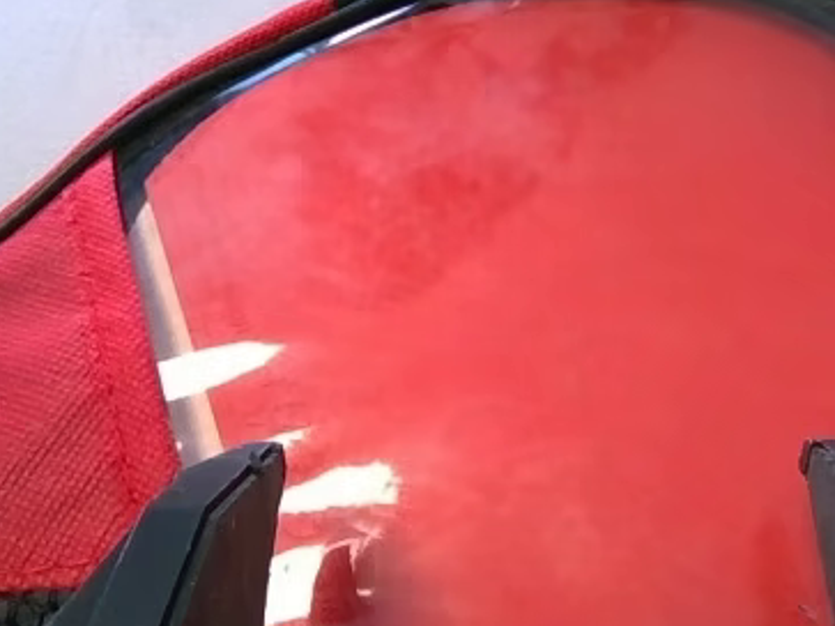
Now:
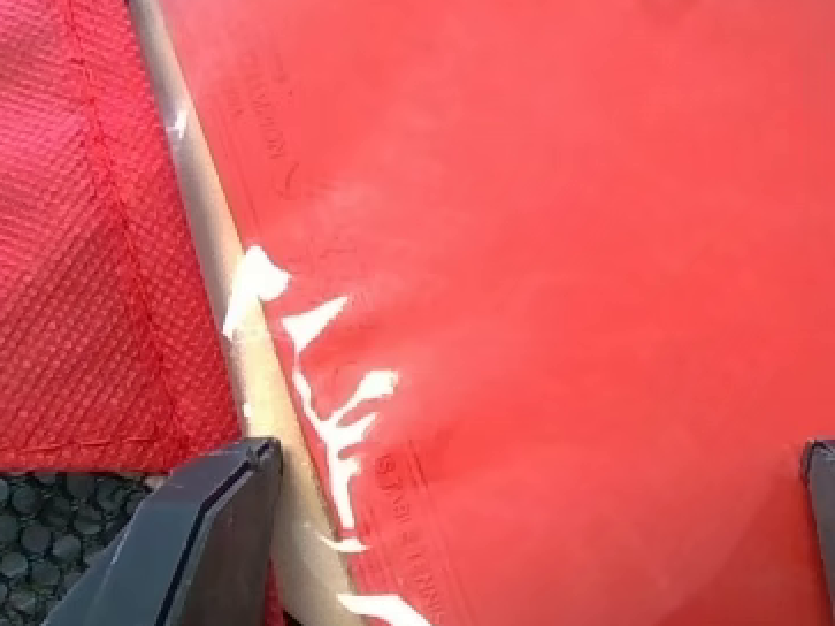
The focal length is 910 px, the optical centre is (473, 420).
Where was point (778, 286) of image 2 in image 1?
[661, 402]
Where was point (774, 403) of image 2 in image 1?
[658, 504]
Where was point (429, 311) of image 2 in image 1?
[354, 444]
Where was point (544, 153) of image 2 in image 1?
[453, 306]
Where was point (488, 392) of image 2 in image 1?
[403, 508]
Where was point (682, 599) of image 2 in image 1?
out of view
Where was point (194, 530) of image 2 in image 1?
on the gripper
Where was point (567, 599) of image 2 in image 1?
out of view
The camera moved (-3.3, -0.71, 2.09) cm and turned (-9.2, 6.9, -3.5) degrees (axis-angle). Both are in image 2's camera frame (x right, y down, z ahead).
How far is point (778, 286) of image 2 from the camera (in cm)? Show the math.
In image 1: (661, 402)
Lens distortion: small
Corrected for the turn = (661, 402) rotated by (9.2, -6.9, 3.5) degrees = (556, 264)
Disparity in x = 556 - 778 = -222 px
Pixels from centre = 556 - 473 = 83 px
Depth = (focal length · move right - pixels from centre · move ahead) / disparity = (910 · (-3.3) - 83 · 2.09) / (-222) = (-3003 - 173.47) / (-222) = -3176.47 / (-222) = 14.3 cm
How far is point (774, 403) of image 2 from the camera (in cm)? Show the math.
In image 1: (658, 504)
Lens distortion: small
Corrected for the turn = (658, 504) rotated by (9.2, -6.9, 3.5) degrees = (545, 365)
Disparity in x = 545 - 774 = -229 px
Pixels from centre = 545 - 473 = 72 px
Depth = (focal length · move right - pixels from centre · move ahead) / disparity = (910 · (-3.3) - 72 · 2.09) / (-229) = (-3003 - 150.48) / (-229) = -3153.48 / (-229) = 13.8 cm
